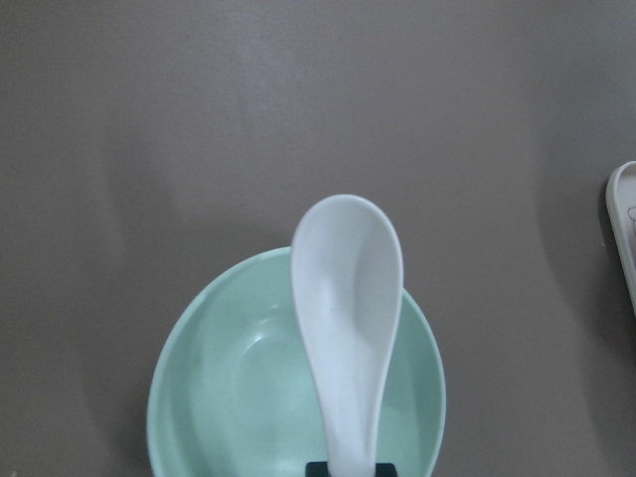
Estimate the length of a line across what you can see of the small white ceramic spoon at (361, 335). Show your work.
True size ≈ 3.1 cm
Endpoints: (302, 335), (395, 335)
Size in pixels = 395 − 302 = 93 px
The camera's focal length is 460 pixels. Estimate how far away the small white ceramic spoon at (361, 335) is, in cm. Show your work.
Distance = focal length × true size ÷ size in pixels = 460 × 3.1 ÷ 93 = 15.3 cm
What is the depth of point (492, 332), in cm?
30.8
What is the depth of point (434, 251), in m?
0.304
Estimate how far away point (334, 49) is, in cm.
30.6
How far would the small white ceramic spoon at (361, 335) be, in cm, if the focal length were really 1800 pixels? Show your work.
Distance = focal length × true size ÷ size in pixels = 1800 × 3.1 ÷ 93 = 60.0 cm
